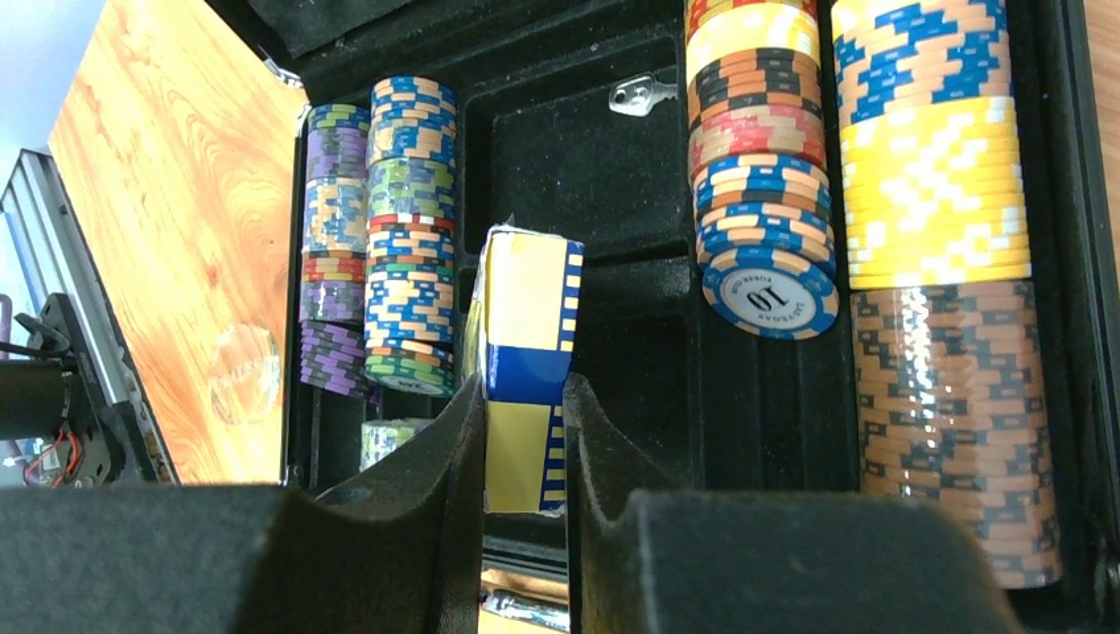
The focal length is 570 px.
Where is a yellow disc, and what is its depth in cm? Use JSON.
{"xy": [756, 25], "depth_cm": 16.1}
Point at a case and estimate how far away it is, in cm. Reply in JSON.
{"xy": [729, 402], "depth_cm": 18.6}
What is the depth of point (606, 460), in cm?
8.9
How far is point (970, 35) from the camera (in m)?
0.136
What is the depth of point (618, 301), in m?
0.217
